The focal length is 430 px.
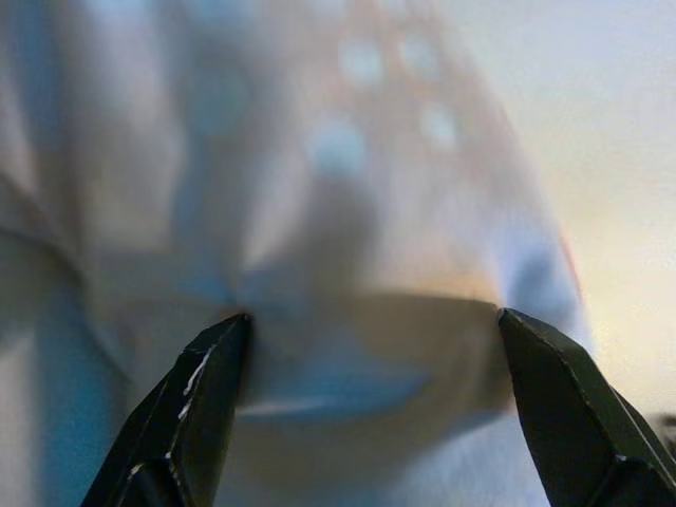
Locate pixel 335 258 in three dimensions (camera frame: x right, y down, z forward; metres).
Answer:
(-0.001, 0.001, 0.096)

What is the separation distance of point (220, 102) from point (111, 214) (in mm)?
36

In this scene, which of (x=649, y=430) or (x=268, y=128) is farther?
(x=268, y=128)

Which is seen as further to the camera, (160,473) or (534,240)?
(534,240)

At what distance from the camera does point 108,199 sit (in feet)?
0.319

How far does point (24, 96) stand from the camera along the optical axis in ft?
0.302

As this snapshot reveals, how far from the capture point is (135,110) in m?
0.093

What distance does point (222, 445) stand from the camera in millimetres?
88

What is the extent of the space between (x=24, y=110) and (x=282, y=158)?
57 millimetres

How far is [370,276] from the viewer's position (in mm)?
96

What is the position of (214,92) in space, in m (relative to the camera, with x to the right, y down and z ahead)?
(-0.027, -0.035, 0.094)

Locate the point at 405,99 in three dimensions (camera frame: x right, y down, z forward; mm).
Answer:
(15, -35, 98)

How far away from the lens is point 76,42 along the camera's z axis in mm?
90

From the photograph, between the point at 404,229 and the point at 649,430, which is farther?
the point at 404,229

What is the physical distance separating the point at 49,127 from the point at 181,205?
3.3cm

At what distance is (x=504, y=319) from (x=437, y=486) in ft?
0.135

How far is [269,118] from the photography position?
3.65 inches

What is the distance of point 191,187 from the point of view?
0.097 meters

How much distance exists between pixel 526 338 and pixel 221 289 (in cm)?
6.9

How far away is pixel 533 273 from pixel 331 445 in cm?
6.4

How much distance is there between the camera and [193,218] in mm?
98
